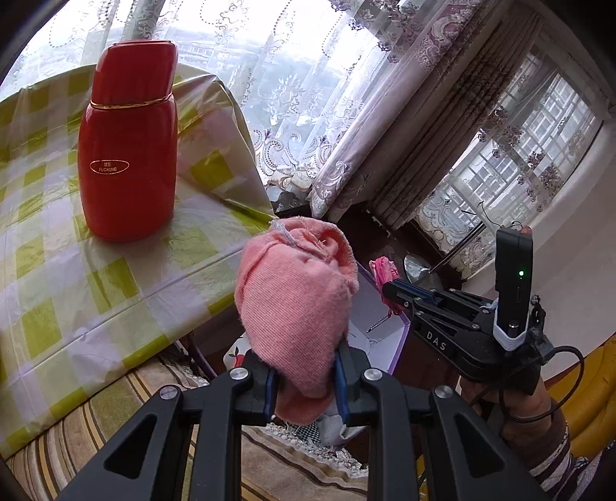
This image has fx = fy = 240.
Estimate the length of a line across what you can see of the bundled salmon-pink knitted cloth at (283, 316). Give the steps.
Real size ≈ 5.1 cm
Edge pixels: (236, 305), (347, 331)
Apparent size = sqrt((347 - 236)^2 + (331 - 305)^2) = 114 px
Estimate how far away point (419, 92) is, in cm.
72.6
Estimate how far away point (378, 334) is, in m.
0.475
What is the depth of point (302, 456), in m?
0.138
